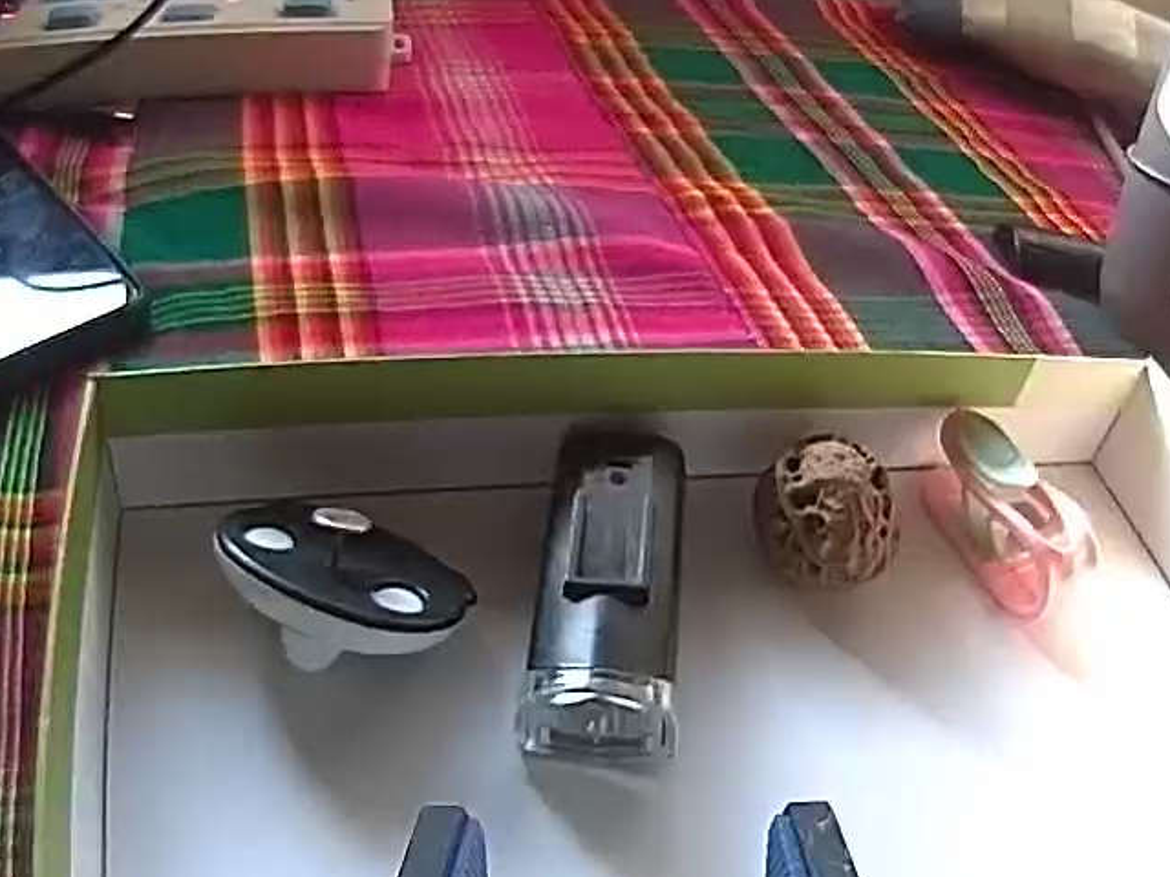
To place the black-and-white oval disc at the shallow white tray at (571, 380), the robot would have to move it horizontally to the right in the image.
If the brown wrinkled ball were picked up and set down at the shallow white tray at (571, 380), it would have traveled across the image to the left.
Along the camera's depth axis, the black-and-white oval disc relative to the power strip is closer.
The photo shows the pink clip, relative to the black-and-white oval disc, on the right.
In the image, the shallow white tray at (571, 380) is, relative to the power strip, on the right.
